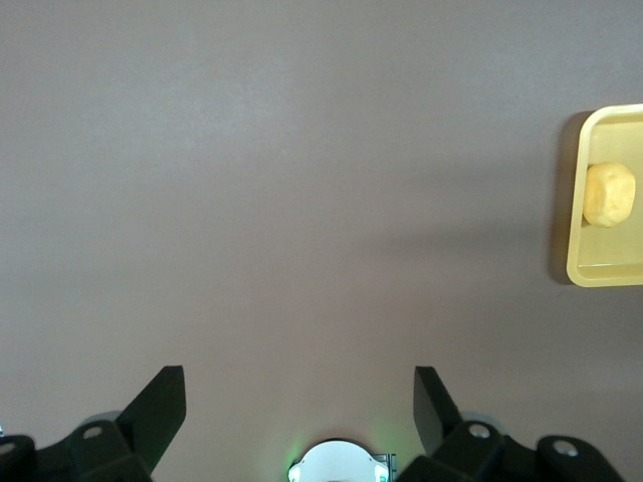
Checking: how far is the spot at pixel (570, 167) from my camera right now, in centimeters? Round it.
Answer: I'd estimate 56 cm.
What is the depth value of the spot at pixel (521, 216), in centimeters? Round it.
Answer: Depth: 58 cm.
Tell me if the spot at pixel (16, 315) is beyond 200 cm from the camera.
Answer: No
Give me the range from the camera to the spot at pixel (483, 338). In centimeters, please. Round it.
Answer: Its depth is about 64 cm.
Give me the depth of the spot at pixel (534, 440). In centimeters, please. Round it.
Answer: Approximately 68 cm.
